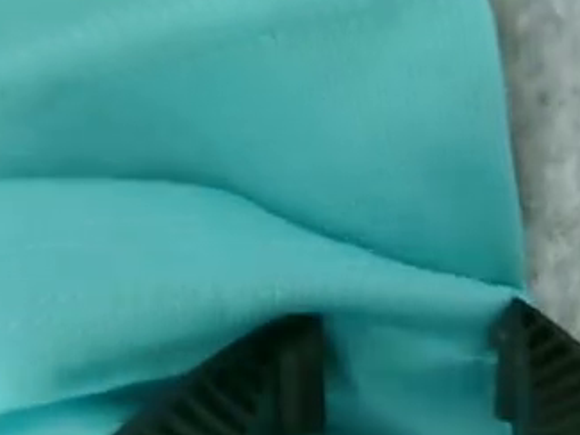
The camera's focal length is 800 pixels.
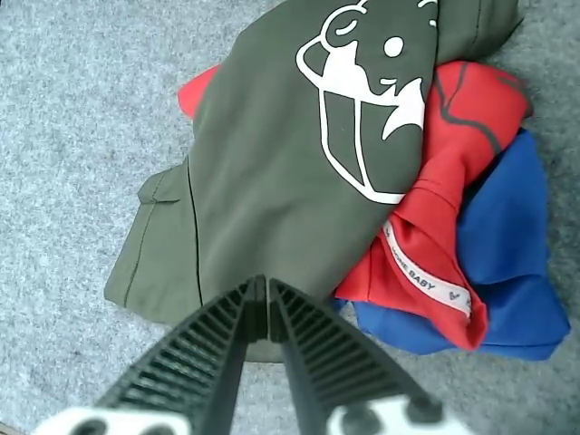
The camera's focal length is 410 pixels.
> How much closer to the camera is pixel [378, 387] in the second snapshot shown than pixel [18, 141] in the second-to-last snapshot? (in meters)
0.031 meters
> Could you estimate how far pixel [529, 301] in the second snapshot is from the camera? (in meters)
0.203 meters
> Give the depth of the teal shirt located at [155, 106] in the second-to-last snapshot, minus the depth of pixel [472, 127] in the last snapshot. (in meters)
-0.073 meters
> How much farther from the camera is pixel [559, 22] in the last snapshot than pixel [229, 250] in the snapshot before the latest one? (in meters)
0.128 meters
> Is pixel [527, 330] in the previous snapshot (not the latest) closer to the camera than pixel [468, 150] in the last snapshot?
yes
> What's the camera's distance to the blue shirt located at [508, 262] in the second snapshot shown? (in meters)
0.194 meters
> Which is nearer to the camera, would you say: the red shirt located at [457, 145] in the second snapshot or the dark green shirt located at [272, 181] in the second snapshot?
the red shirt
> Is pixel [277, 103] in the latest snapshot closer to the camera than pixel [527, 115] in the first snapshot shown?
no
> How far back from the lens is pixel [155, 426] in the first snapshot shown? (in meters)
0.103 meters
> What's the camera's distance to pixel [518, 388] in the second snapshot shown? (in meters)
0.238 meters
